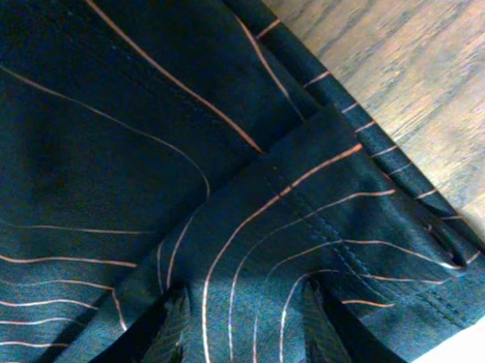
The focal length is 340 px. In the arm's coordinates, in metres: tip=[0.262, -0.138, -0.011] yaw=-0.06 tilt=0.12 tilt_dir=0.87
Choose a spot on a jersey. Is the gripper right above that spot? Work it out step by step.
Jersey: at (257, 238)
Spot straight below the gripper: (241, 294)
Error right in the image ≈ 0.005 m
Error up in the image ≈ 0.019 m
Image right, in the arm's axes = (cos(yaw), sin(yaw)) = (cos(-0.06), sin(-0.06)) = (0.998, -0.060)
Image up, in the arm's axes = (-sin(yaw), cos(yaw)) = (0.060, 0.998)
Move = error right * image right + error up * image up = 0.005 * (0.998, -0.060) + 0.019 * (0.060, 0.998) = (0.006, 0.019) m
New position = tip + move = (0.262, -0.138) + (0.006, 0.019) = (0.268, -0.119) m
Distance to move = sqrt(0.006^2 + 0.019^2) = 0.01992 m
Lined up (within 0.02 m)? 0.01992 < 0.02, so yes
